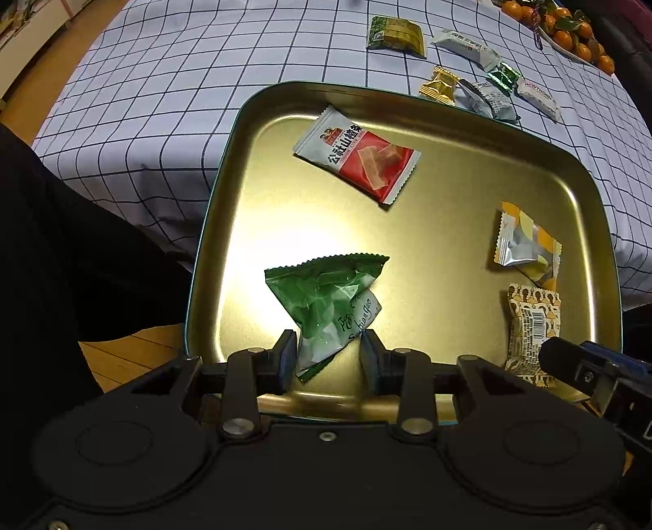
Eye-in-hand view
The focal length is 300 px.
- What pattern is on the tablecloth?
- a dark grid of checks
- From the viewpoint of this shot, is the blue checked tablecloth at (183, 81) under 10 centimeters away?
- No.
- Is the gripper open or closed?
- The gripper is open.
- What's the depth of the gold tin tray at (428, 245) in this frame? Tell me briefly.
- Close to 19.5 centimeters.
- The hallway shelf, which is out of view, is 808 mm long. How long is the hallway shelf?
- 808 mm
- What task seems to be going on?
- sorting or picking up snack packets
